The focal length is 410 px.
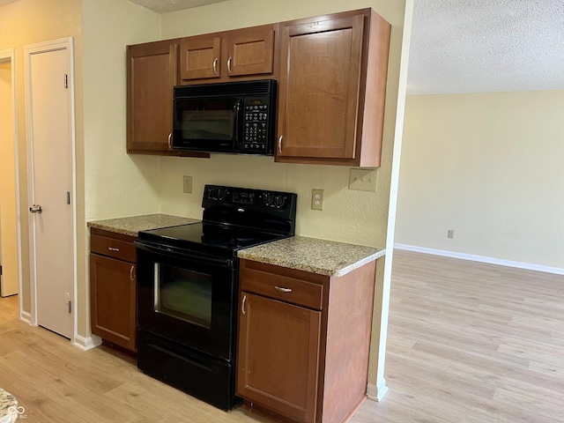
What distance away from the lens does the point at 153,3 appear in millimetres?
2832

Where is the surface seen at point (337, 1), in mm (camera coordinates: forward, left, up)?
(2311, -308, 1177)

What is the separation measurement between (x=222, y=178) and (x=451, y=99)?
4.37 meters

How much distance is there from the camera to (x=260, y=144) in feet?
7.38

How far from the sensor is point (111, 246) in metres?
2.65

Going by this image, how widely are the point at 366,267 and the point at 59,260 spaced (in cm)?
215

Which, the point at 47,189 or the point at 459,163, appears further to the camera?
the point at 459,163

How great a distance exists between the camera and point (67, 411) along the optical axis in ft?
7.06

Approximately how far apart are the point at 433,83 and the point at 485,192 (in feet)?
5.67

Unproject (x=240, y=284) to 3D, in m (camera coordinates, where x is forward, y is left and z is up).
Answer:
(2.09, 0.21, -0.37)

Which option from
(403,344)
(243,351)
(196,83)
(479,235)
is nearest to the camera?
(243,351)

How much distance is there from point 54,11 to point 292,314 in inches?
98.6

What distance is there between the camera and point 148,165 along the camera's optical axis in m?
3.12

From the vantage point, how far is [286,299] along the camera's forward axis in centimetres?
195

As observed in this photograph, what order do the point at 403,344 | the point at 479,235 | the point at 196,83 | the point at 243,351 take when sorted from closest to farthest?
the point at 243,351
the point at 196,83
the point at 403,344
the point at 479,235

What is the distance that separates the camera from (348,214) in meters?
2.38

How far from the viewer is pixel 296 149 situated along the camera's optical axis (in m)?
2.18

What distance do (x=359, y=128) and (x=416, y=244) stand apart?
16.0 ft

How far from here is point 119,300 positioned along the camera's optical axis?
265 cm

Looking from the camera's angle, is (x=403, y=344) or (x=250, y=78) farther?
(x=403, y=344)

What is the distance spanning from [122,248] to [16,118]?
4.62 ft

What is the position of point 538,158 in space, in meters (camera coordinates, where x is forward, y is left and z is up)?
(5.39, -3.35, 0.70)
